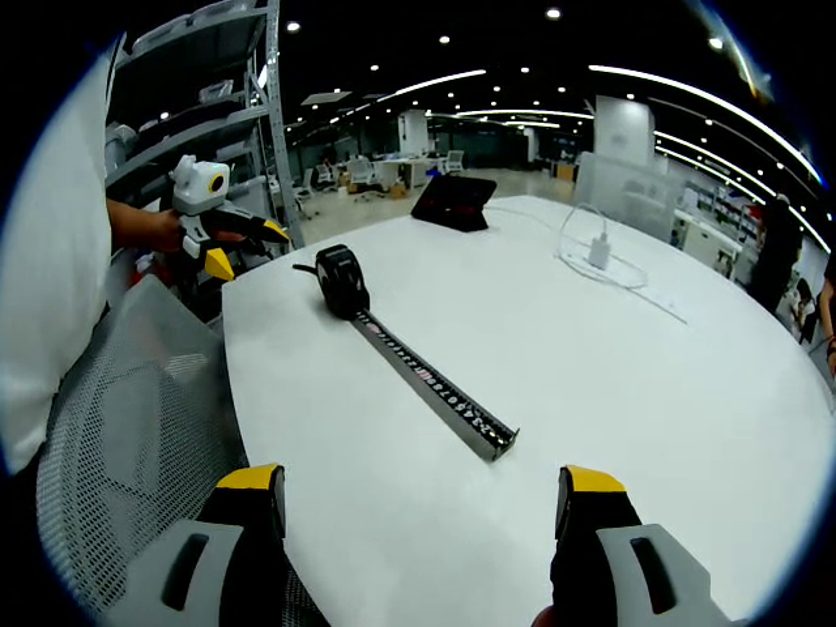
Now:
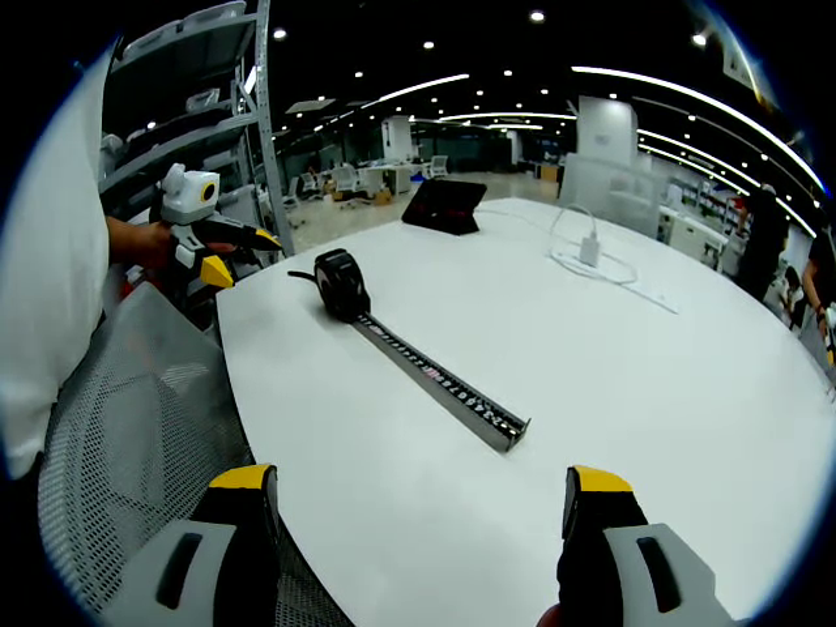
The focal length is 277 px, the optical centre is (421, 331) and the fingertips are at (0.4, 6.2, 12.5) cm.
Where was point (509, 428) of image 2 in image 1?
[497, 437]
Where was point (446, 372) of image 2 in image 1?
[438, 375]
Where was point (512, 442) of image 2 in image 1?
[499, 452]
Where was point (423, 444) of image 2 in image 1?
[410, 448]
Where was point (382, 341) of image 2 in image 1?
[378, 340]
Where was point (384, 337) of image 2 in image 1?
[381, 336]
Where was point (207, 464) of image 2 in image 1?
[201, 453]
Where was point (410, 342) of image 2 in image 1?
[405, 342]
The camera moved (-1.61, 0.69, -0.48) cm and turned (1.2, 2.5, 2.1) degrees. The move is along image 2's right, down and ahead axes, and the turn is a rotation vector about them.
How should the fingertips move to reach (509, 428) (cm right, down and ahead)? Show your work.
Match in image 1: (497, 437)
Lens distortion: small
Corrected for the turn = (497, 437) rotated by (-1.2, -2.5, -2.1) degrees = (489, 440)
Shift in x = 489 - 509 = -20 px
Pixels from centre = 489 - 421 = 68 px
Depth = (focal length × move right - pixels from centre × move ahead) / shift = (277 × (-1.61) - 68 × (-0.48)) / (-20) = (-445.97 - (-32.64)) / (-20) = -413.33 / (-20) = 20.7 cm
Right of the camera ≈ 7.1 cm
Down from the camera ≈ 7.9 cm
From the fingertips = (right, down, depth) - fingertips = (7.1, 7.9, 20.7) - (0.4, 6.2, 12.5) = (6.7, 1.7, 8.2) cm
If I closed now, would that point be between the fingertips? no
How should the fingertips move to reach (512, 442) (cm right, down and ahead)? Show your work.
Match in image 1: (499, 452)
Lens distortion: small
Corrected for the turn = (499, 452) rotated by (-1.2, -2.5, -2.1) degrees = (491, 455)
Shift in x = 491 - 512 = -21 px
Pixels from centre = 491 - 421 = 70 px
Depth = (focal length × move right - pixels from centre × move ahead) / shift = (277 × (-1.61) - 70 × (-0.48)) / (-21) = (-445.97 - (-33.6)) / (-21) = -412.37 / (-21) = 19.6 cm
Right of the camera ≈ 7.1 cm
Down from the camera ≈ 8.6 cm
From the fingertips = (right, down, depth) - fingertips = (7.1, 8.6, 19.6) - (0.4, 6.2, 12.5) = (6.7, 2.4, 7.1) cm
If I closed now, would that point be between the fingertips? no
